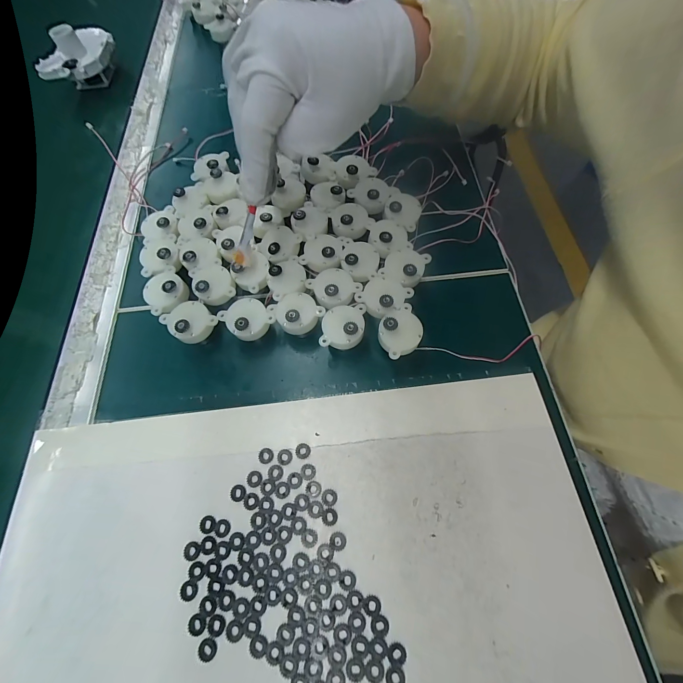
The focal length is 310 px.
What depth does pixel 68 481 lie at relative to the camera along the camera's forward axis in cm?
22.3

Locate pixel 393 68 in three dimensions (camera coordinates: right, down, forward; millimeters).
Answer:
(32, -169, 193)

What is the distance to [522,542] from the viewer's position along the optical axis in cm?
19.6

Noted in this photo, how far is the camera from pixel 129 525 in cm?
20.9

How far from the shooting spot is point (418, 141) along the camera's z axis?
1.060ft

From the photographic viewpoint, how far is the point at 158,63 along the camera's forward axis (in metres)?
0.427

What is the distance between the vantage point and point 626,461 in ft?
0.648

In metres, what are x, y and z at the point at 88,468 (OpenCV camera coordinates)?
(-0.183, 0.092, 0.226)

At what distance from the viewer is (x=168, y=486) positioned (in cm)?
21.8

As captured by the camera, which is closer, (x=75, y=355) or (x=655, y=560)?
(x=655, y=560)

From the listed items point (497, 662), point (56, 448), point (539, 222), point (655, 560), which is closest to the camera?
point (497, 662)

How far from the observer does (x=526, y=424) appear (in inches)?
8.84

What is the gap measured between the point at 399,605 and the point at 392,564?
2.1cm

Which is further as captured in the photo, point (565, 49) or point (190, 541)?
point (565, 49)

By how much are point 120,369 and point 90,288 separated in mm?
92

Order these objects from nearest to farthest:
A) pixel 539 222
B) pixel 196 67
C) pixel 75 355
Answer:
pixel 75 355 < pixel 196 67 < pixel 539 222

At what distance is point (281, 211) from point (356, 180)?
0.076 meters

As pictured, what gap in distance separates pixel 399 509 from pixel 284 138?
251 mm

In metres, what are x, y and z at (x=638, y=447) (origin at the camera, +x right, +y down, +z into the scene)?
(0.180, 0.064, 0.189)

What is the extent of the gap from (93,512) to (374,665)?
203 mm

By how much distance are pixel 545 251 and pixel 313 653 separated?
4.442 ft

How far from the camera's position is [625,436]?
196mm

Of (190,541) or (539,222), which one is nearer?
(190,541)
